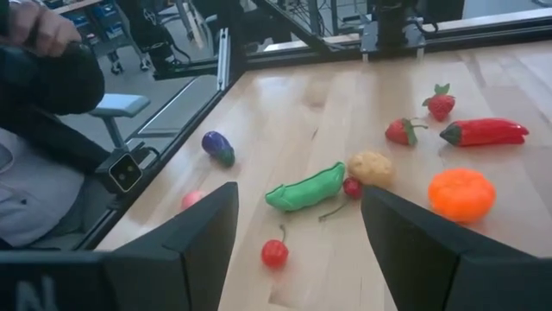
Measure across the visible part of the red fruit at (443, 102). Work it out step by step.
True size ≈ 2.8 cm
Edges: (434, 96), (452, 108)
Apparent size = √((452 − 434)² + (108 − 96)²) = 22 px
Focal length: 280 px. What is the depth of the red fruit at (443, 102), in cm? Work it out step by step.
Depth = focal length × true size ÷ apparent size = 280 × 2.8 ÷ 22 = 35.6 cm
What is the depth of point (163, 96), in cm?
306.3
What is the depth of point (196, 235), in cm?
6.6
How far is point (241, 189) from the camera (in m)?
0.37
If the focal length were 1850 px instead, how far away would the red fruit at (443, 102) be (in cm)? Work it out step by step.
Depth = focal length × true size ÷ apparent size = 1850 × 2.8 ÷ 22 = 235.5 cm
